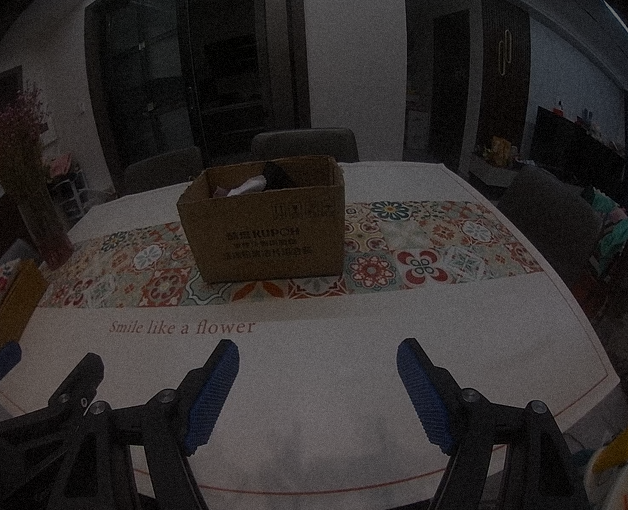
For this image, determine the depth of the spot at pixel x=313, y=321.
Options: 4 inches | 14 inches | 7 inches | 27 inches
14 inches
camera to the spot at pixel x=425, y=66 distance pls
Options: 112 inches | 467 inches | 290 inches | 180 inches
112 inches
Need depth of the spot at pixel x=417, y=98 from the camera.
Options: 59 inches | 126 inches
126 inches
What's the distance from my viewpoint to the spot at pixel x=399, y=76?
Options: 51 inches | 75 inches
51 inches
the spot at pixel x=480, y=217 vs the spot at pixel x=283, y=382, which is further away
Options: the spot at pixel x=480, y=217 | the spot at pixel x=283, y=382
the spot at pixel x=480, y=217
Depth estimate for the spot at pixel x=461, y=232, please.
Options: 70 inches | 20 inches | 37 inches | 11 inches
20 inches
